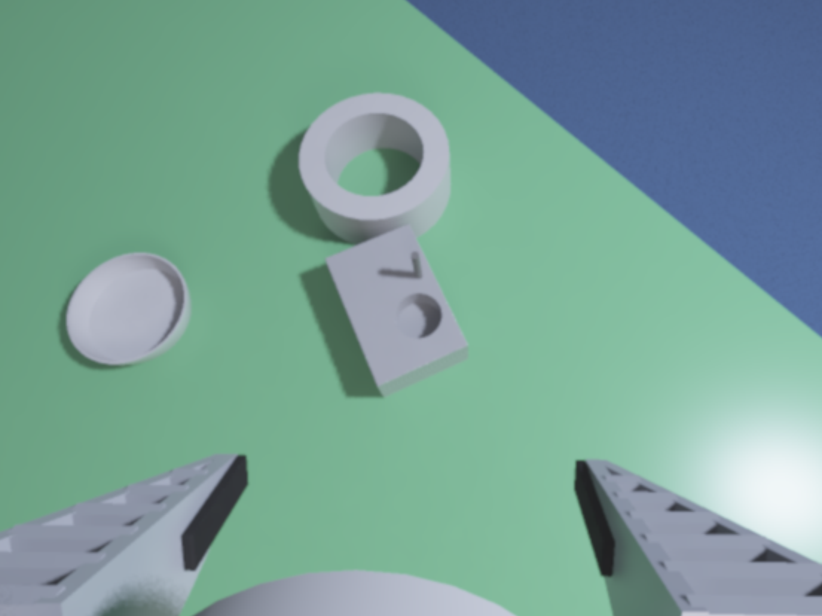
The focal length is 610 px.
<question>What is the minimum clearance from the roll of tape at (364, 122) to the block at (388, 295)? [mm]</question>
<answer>4</answer>
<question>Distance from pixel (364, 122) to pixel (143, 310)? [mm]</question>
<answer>223</answer>
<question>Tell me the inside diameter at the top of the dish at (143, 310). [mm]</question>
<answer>83</answer>
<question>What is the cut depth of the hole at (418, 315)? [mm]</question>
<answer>19</answer>
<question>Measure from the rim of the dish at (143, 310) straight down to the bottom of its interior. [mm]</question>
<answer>18</answer>
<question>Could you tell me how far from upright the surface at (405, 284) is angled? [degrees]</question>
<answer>90</answer>
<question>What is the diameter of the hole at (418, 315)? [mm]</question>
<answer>33</answer>
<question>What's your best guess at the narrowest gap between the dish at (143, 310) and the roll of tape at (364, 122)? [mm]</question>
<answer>111</answer>
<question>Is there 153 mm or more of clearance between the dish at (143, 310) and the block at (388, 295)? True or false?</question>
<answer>False</answer>
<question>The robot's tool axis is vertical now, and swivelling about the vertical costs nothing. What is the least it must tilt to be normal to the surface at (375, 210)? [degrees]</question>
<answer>1</answer>
